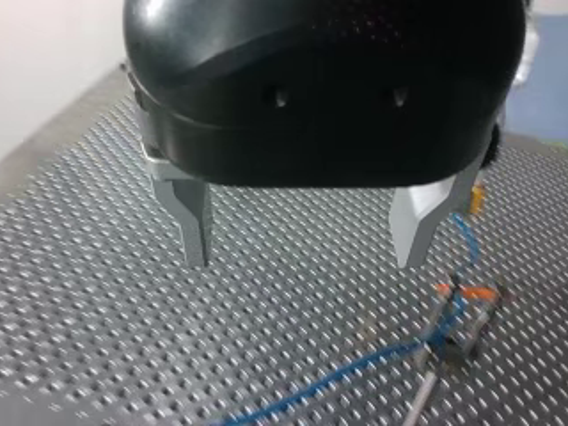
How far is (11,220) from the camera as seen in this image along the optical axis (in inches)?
20.88

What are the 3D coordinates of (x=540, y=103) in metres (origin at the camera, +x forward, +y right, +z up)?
(1.077, 0.496, 0.211)

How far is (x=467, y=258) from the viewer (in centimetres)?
59.4

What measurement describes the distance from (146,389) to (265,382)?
0.092 meters

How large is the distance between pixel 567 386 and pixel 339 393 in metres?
0.202

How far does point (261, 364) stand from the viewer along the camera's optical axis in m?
0.430

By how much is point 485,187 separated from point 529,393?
0.344m

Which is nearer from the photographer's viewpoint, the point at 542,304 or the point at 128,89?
the point at 542,304

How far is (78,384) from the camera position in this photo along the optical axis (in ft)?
1.278

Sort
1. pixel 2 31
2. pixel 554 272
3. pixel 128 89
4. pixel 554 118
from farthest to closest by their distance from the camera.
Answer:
pixel 2 31 → pixel 554 118 → pixel 128 89 → pixel 554 272

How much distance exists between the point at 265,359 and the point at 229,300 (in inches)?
2.81

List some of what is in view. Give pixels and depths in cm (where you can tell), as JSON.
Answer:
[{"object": "orange-marked clip", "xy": [465, 293]}, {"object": "thin post", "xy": [425, 393], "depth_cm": 33.3}]

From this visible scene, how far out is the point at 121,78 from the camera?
33.70 inches

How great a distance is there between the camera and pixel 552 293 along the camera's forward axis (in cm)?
56.5

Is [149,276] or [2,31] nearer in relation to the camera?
[149,276]

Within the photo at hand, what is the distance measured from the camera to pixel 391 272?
1.813 feet

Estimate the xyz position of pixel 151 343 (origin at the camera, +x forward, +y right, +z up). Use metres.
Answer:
(0.431, -0.107, -0.106)

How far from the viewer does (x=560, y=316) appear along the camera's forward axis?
0.536 meters
